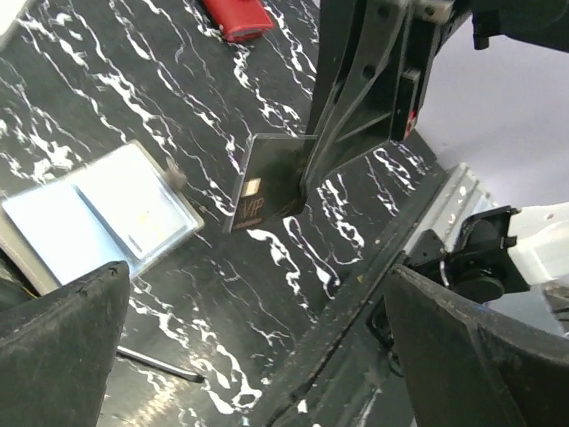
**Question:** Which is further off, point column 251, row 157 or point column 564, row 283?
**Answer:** point column 564, row 283

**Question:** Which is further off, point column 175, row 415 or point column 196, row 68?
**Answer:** point column 196, row 68

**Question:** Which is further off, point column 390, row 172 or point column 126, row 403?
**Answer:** point column 390, row 172

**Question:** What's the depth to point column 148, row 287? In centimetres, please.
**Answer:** 36 centimetres

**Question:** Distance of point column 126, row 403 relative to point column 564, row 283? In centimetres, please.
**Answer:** 72 centimetres

